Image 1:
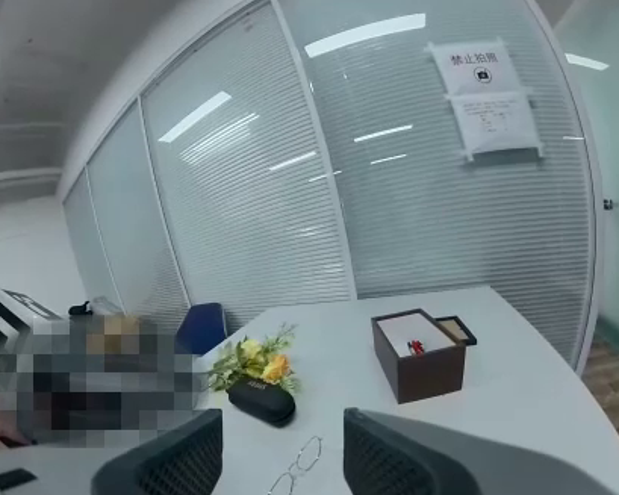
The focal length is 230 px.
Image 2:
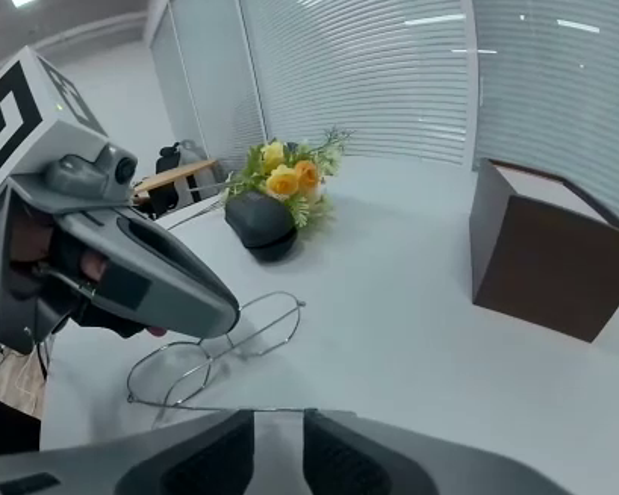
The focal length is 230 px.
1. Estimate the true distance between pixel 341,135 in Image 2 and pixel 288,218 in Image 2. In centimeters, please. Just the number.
17.8
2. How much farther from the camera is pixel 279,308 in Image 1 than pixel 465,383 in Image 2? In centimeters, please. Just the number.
96.2
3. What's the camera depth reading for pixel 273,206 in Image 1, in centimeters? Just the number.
109.9
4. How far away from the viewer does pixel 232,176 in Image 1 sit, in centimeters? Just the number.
116.1
